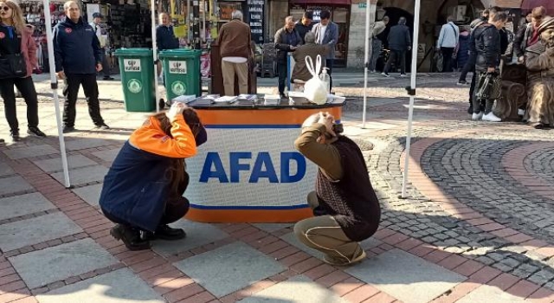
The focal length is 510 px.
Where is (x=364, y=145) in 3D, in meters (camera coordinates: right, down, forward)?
(1.14, -0.08, 6.57)

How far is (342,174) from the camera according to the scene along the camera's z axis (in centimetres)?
312

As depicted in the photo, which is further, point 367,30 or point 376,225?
point 367,30

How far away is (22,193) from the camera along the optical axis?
477 cm

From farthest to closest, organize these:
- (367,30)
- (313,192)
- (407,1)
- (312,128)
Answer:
(407,1) → (367,30) → (313,192) → (312,128)

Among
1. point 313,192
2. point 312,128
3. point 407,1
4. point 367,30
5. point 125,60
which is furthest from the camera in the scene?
point 407,1

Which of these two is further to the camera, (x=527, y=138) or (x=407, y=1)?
(x=407, y=1)

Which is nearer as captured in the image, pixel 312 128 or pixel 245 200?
pixel 312 128

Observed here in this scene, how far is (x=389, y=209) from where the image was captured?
14.4 feet

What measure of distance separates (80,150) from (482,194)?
15.3ft

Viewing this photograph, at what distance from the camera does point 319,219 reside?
331 cm

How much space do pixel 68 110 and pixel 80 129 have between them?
0.34 meters

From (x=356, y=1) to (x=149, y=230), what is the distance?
586 inches

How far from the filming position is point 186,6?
44.7 ft

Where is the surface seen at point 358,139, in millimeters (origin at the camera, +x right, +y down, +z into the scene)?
(1108, -158, 6844)

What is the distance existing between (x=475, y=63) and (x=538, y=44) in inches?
39.1

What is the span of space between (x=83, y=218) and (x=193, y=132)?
1.45 meters

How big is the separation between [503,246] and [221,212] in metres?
2.16

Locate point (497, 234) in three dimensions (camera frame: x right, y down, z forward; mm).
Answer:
(1715, 643, 3932)

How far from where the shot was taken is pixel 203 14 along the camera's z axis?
12.9 metres

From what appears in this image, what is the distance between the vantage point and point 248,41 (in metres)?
8.81

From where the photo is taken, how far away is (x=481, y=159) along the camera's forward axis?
6.08 m

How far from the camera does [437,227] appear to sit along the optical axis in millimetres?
4043
